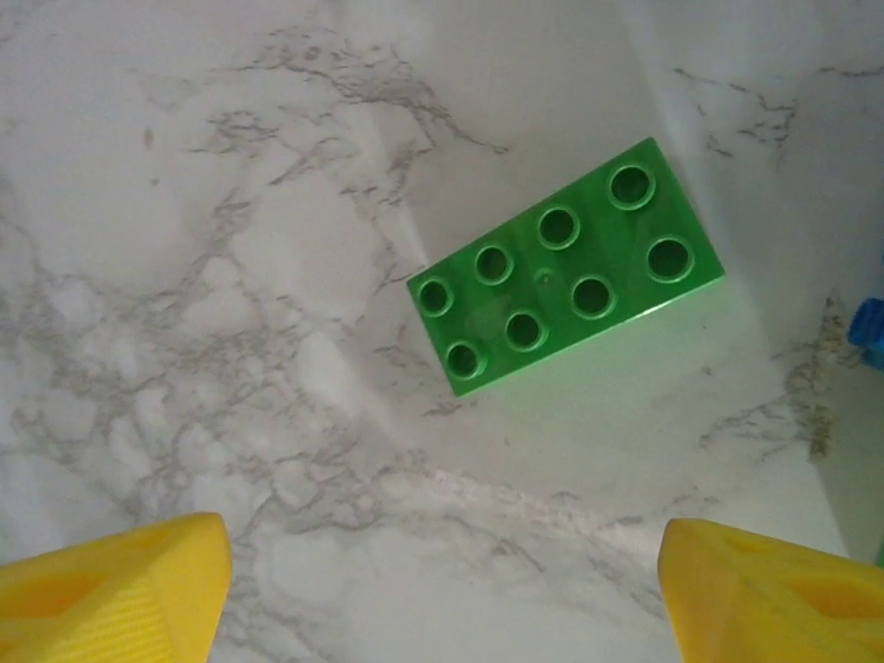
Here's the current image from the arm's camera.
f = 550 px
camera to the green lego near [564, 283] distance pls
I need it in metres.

Close to 0.114 m.

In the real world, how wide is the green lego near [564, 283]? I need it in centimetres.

That'd be about 3.0 cm.

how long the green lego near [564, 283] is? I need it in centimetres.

Best guess, 6.2 cm.

